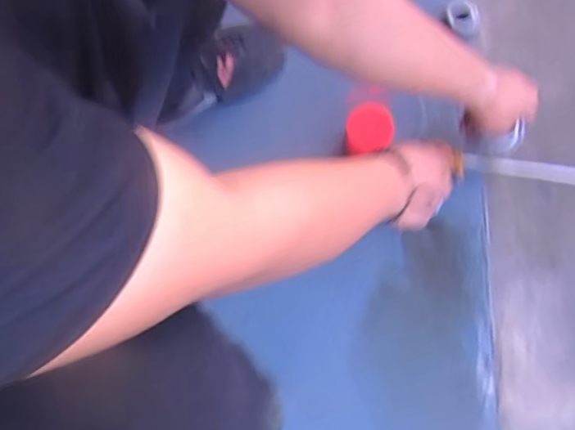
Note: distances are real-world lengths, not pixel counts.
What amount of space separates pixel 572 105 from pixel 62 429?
0.768m

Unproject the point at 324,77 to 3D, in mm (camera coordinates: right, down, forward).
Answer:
(53, -195, 699)

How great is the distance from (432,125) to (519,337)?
303 mm

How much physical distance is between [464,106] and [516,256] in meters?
0.210

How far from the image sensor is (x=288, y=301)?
0.647 metres

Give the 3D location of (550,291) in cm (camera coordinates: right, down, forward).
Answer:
(34.1, 9.9, 64.0)

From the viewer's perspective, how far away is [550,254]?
2.152 feet

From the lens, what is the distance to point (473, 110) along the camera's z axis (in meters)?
0.620

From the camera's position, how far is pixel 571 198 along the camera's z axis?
66.0 centimetres

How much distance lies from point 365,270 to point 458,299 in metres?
0.124

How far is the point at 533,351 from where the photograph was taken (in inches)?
24.41

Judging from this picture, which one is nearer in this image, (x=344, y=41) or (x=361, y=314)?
(x=344, y=41)

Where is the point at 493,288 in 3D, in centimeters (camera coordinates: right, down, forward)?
(26.8, 9.7, 64.4)

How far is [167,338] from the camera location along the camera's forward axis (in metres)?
0.263

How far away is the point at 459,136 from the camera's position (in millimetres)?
658

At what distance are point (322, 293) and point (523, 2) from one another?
55.7 cm

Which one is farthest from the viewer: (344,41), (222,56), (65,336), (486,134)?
(222,56)

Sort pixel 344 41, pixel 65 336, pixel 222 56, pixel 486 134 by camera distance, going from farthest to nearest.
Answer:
1. pixel 222 56
2. pixel 486 134
3. pixel 344 41
4. pixel 65 336

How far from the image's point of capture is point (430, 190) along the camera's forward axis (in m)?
0.513

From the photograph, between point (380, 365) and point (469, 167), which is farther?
point (469, 167)

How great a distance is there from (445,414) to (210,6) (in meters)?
0.552

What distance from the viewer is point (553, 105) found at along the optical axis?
29.13 inches

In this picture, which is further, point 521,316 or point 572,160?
point 572,160
